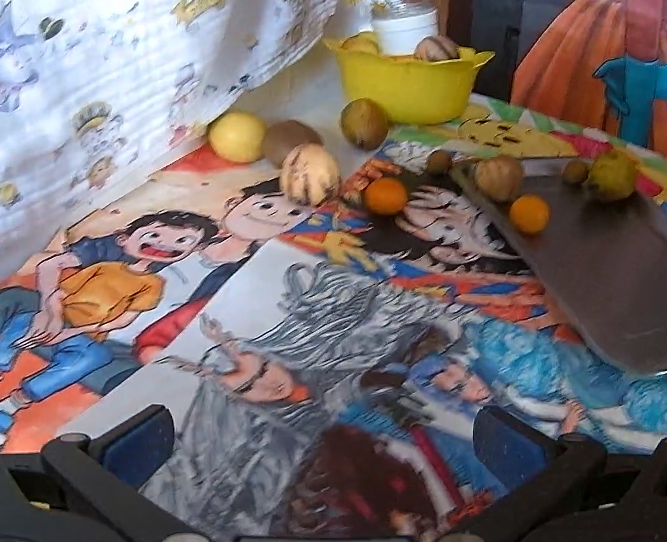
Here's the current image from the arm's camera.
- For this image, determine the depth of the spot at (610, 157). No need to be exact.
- About 392mm.
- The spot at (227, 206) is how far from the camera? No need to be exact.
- About 388mm.
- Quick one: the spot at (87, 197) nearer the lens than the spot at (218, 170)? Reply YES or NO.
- YES.
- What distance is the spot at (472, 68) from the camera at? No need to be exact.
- About 511mm.
